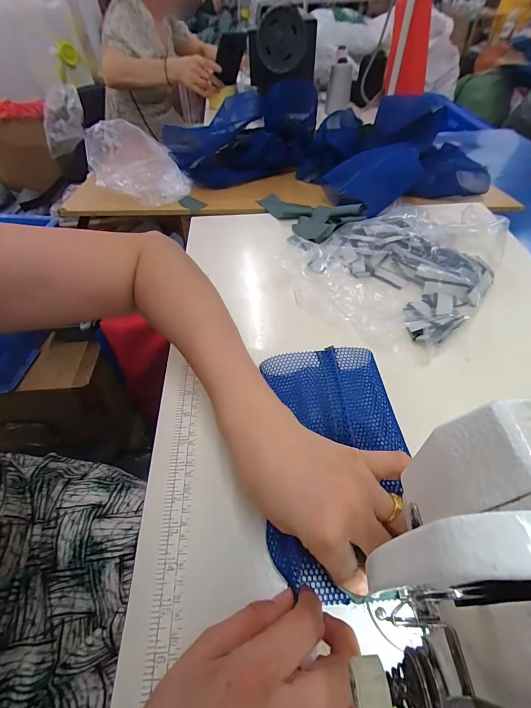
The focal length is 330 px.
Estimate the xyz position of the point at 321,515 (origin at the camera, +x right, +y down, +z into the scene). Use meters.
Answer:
(0.033, 0.096, 0.195)

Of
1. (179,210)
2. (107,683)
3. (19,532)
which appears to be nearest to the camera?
(107,683)

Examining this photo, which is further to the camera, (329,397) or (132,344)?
(132,344)

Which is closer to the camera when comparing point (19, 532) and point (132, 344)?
point (19, 532)

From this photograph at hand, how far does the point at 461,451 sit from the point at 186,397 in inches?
11.30

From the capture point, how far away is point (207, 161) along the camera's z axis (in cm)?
68.1

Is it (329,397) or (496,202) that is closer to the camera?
(329,397)

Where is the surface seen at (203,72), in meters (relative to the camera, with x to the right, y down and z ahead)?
(-0.163, -0.734, 0.851)

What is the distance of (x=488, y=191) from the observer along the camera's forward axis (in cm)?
64.3

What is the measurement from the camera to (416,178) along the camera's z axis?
528mm

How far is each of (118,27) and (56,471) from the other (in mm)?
1218

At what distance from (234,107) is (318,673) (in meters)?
0.984

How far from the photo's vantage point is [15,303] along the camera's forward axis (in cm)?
25.7

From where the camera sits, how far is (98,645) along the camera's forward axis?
0.302 m

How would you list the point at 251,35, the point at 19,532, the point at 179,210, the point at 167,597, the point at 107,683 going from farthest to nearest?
the point at 251,35, the point at 179,210, the point at 19,532, the point at 107,683, the point at 167,597

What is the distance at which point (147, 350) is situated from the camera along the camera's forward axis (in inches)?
25.78

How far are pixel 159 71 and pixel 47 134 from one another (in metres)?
0.344

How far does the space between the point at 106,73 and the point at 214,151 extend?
0.645 metres

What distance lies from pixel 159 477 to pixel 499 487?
272 millimetres

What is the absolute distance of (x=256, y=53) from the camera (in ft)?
2.627

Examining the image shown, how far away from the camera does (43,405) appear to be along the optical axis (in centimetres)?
69.2

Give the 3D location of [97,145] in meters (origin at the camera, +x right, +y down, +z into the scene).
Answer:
(-0.305, -0.378, 0.593)

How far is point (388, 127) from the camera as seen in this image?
626 millimetres
